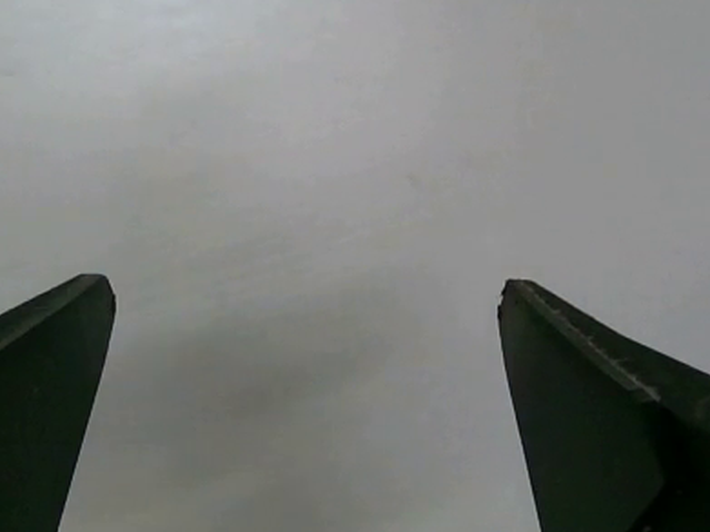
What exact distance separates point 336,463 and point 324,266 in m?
0.089

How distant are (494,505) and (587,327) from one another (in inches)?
9.99

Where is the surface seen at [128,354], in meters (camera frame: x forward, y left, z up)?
(0.293, 0.093, -0.036)

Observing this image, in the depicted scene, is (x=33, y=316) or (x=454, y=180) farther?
(x=454, y=180)

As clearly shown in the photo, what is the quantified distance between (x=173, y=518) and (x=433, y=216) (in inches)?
6.74

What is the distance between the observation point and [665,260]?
0.341 meters

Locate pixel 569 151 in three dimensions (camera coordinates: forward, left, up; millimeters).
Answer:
(319, -97, 52)

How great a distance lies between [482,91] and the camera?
0.306 m

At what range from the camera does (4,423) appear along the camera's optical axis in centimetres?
10.4

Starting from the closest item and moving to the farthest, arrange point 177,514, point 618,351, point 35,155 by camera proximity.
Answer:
1. point 618,351
2. point 35,155
3. point 177,514

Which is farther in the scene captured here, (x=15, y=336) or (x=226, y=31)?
(x=226, y=31)

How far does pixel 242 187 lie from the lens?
11.47 inches

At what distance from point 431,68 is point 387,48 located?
0.021 m

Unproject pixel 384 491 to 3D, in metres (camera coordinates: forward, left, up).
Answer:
(0.331, -0.014, -0.101)

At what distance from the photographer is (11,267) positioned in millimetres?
277

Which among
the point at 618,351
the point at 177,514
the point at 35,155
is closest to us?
the point at 618,351

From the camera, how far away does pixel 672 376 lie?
0.309ft

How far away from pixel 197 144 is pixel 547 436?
20.3 cm

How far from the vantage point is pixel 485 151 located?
0.311 meters

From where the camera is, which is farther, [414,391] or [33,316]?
[414,391]

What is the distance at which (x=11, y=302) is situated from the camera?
279mm

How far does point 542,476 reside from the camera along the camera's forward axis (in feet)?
0.418

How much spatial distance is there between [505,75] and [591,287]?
106 millimetres
